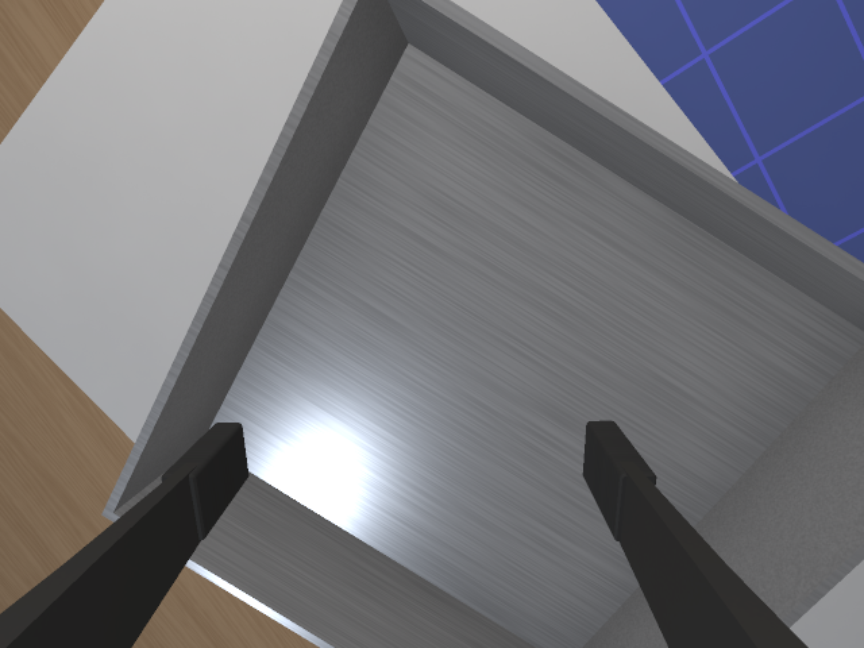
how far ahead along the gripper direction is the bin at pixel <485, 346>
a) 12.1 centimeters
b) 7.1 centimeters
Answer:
a) 12.1 centimeters
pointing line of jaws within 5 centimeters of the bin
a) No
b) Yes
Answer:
b) Yes
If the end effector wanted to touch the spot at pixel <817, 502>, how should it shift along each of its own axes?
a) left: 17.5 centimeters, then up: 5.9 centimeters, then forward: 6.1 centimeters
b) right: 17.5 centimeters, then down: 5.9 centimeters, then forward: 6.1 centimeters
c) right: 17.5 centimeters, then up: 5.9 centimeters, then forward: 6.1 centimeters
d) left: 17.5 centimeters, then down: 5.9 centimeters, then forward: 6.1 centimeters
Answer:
b) right: 17.5 centimeters, then down: 5.9 centimeters, then forward: 6.1 centimeters
